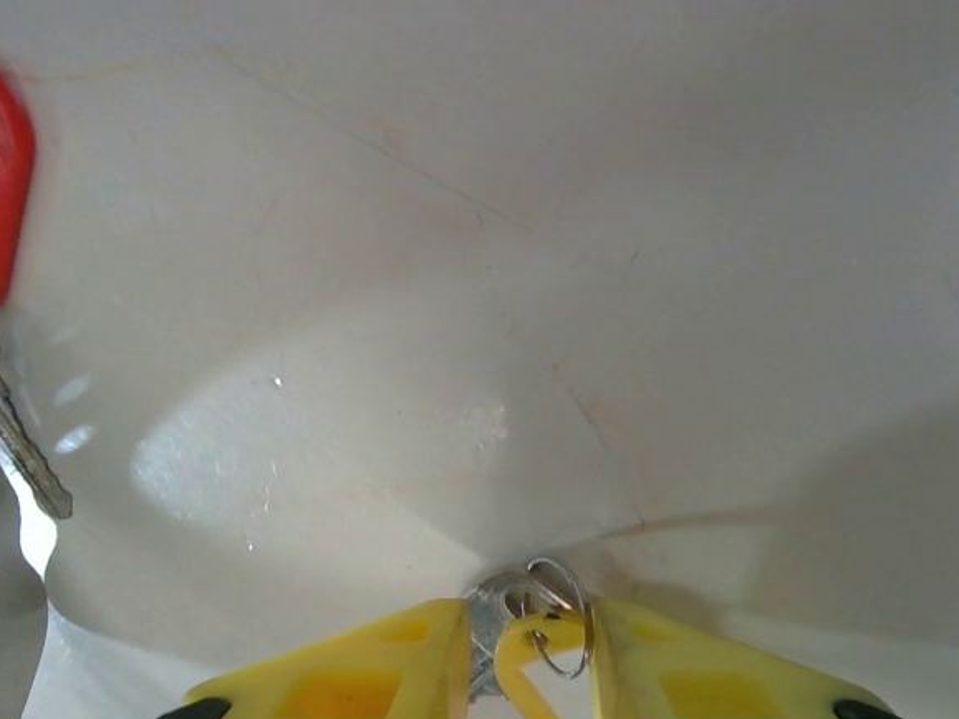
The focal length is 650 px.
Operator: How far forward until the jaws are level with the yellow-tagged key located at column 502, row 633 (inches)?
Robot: 0.4 inches from the fingertips.
